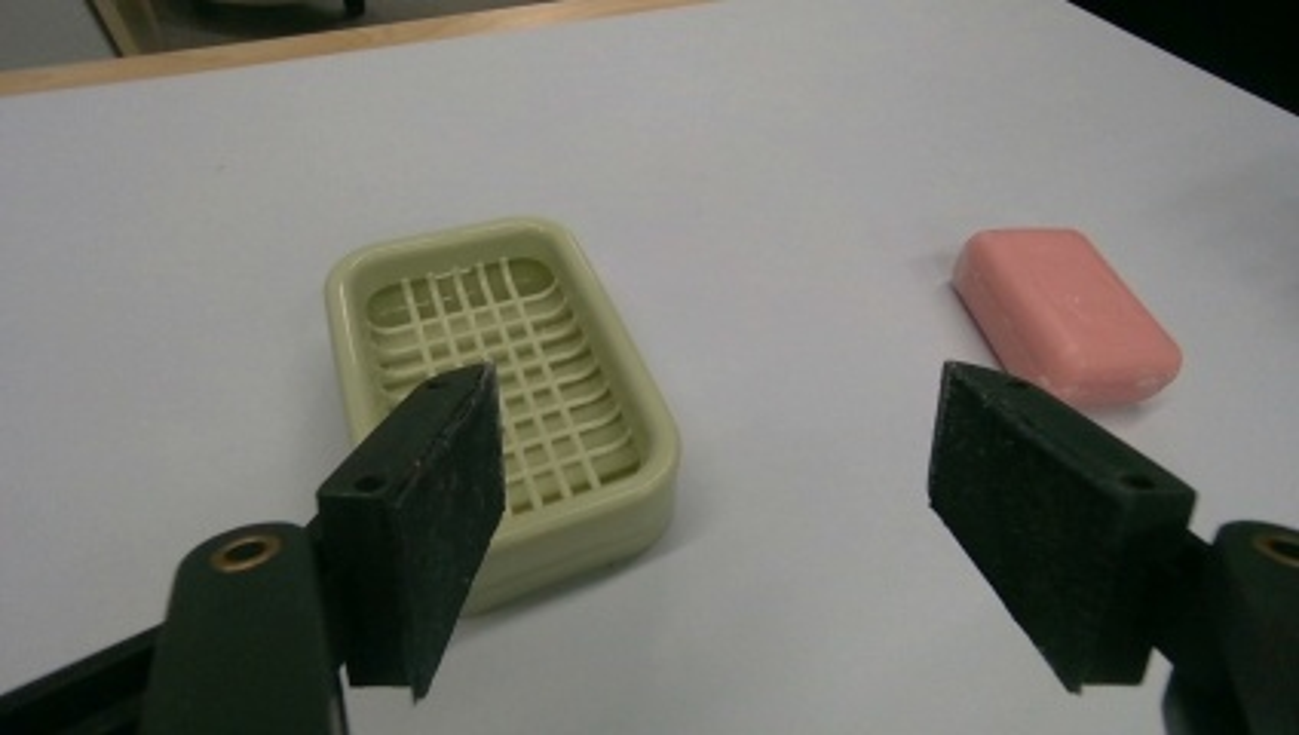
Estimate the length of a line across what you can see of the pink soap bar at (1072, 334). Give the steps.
Real size ≈ 8.2 cm
Edge pixels: (984, 231), (1129, 401)
Apparent size = √((1129 − 984)² + (401 − 231)²) = 223 px
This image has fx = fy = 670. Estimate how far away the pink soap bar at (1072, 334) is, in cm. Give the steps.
Distance = focal length × real size / apparent size = 670 × 8.2 / 223 = 24.6 cm
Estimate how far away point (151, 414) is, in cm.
21.1
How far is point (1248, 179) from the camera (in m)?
0.36
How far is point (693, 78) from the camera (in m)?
0.38
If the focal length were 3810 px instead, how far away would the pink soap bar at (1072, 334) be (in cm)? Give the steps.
Distance = focal length × real size / apparent size = 3810 × 8.2 / 223 = 140.1 cm
